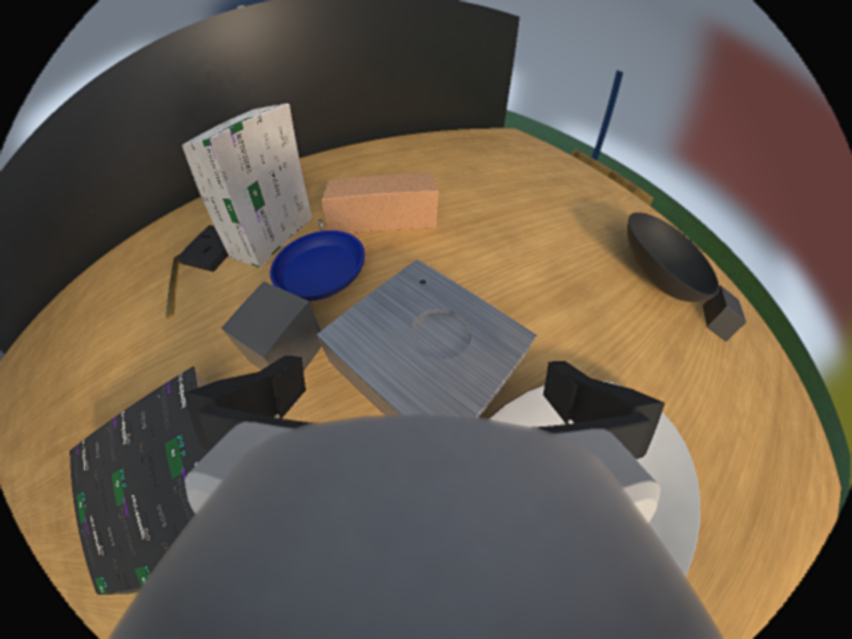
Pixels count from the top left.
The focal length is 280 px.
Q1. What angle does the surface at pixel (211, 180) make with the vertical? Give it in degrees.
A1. 0

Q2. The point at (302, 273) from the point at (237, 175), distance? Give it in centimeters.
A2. 11

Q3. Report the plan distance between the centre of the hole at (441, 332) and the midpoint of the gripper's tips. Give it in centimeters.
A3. 4

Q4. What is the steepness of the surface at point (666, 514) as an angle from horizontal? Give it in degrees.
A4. 24

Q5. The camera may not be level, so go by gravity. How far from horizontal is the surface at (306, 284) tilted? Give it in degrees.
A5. 0

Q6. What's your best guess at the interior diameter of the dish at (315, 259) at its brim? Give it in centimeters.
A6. 8

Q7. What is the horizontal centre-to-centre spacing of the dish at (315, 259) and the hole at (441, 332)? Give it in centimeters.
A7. 13

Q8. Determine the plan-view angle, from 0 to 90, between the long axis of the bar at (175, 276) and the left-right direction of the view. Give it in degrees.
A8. 57

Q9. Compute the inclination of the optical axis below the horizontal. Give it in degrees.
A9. 53

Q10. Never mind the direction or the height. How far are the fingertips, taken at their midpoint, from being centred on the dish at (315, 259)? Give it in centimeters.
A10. 16

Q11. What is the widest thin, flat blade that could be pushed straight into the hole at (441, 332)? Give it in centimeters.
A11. 4

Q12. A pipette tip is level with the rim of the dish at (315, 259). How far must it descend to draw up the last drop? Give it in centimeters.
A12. 1

